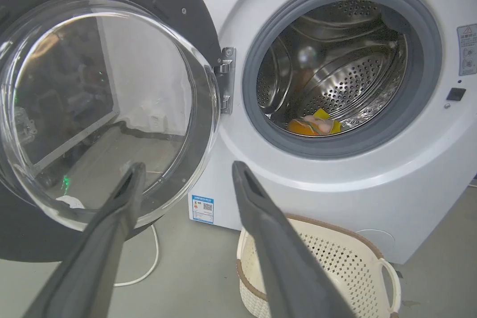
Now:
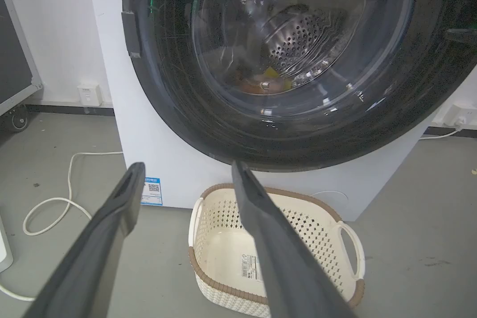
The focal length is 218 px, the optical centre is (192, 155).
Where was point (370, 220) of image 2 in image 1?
[423, 267]
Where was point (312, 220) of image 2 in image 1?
[355, 256]
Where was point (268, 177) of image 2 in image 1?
[312, 209]
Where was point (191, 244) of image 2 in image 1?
[238, 257]
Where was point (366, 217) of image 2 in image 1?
[419, 262]
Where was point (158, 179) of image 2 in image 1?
[212, 200]
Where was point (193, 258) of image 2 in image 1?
[240, 269]
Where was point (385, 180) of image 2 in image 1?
[434, 225]
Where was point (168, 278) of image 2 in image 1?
[214, 288]
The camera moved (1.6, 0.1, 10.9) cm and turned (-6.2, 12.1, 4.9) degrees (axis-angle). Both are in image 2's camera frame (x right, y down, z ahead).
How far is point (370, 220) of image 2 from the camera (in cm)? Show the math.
Same point in image 1: (423, 267)
Lens distortion: too large to triangulate
Estimated depth ≈ 61.6 cm
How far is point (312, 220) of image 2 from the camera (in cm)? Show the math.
Same point in image 1: (355, 256)
Lens distortion: too large to triangulate
Estimated depth ≈ 49.9 cm
